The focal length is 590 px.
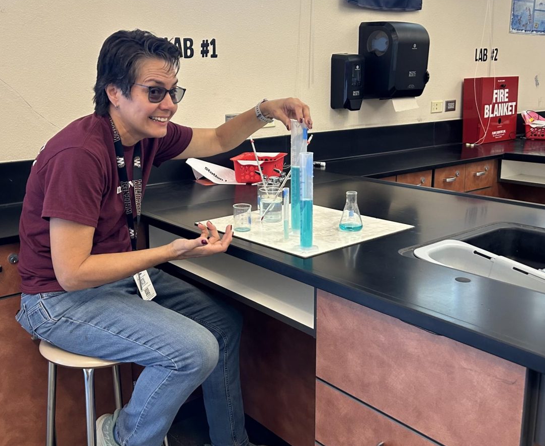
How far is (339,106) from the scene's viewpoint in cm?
312

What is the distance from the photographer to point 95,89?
5.36 feet

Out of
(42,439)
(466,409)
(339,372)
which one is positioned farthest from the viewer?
(42,439)

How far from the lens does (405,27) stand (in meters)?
3.11

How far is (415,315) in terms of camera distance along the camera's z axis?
3.60 feet

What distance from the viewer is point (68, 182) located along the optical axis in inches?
56.3

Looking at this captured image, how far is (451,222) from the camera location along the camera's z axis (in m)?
1.75

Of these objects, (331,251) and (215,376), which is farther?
(215,376)

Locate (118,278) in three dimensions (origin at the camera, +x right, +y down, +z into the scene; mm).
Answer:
(-395, 144, 1506)

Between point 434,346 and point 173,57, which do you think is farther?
point 173,57

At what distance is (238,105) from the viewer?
277cm

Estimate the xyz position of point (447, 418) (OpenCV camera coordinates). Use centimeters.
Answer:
(34, 38, 113)

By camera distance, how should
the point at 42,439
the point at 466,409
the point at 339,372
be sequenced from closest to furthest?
the point at 466,409
the point at 339,372
the point at 42,439

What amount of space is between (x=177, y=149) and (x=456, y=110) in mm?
2393

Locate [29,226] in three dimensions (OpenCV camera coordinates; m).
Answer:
(-0.67, 0.01, 1.61)

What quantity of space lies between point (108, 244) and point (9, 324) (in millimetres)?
476

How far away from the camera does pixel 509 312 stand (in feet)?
3.52

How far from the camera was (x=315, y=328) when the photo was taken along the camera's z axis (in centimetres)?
142

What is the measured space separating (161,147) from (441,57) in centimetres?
227

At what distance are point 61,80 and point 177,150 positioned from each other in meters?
0.57

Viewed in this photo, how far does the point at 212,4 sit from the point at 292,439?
1831 mm

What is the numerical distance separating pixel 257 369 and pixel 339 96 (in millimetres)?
1583

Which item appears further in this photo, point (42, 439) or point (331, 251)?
point (42, 439)
